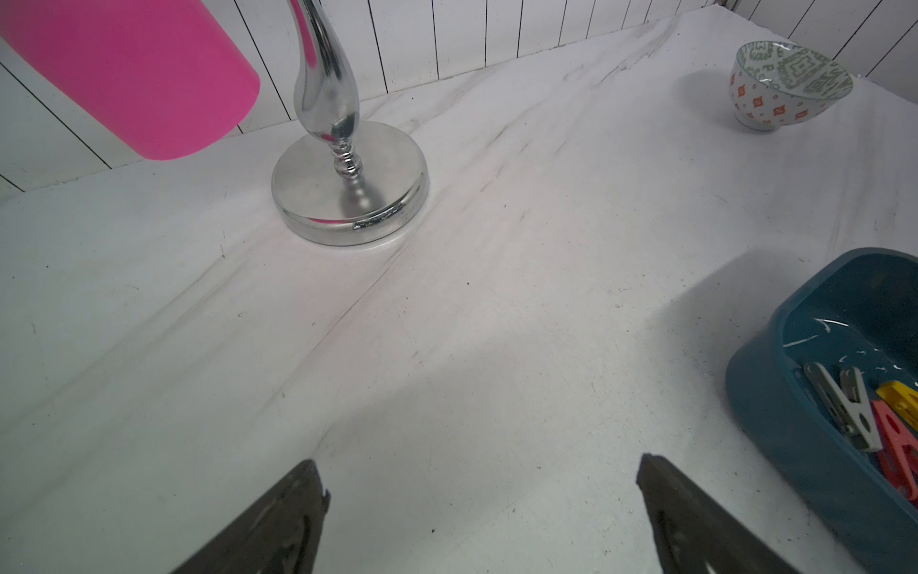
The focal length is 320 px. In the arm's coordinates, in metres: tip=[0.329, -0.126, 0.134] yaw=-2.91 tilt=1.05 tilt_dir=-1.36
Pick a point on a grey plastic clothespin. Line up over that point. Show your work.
Grey plastic clothespin: at (846, 401)
Spot straight below the gripper: (463, 490)
Error right in the picture ~ 0.267 m
Error up in the picture ~ 0.049 m
Picture right, in the arm's axes = (cos(yaw), sin(yaw)) = (cos(-2.91), sin(-2.91)) = (-0.973, -0.230)
Picture up, in the arm's axes = (-sin(yaw), cos(yaw)) = (0.230, -0.973)
Move = error right * picture right + error up * picture up = 0.267 * (-0.973, -0.230) + 0.049 * (0.230, -0.973) = (-0.249, -0.109) m
Goal = tip + move = (0.329, -0.126) + (-0.249, -0.109) = (0.080, -0.235) m
Distance to move = sqrt((-0.249)**2 + (-0.109)**2) = 0.272 m
Lined up already (within 0.02 m)? 0.272 >= 0.02, so no
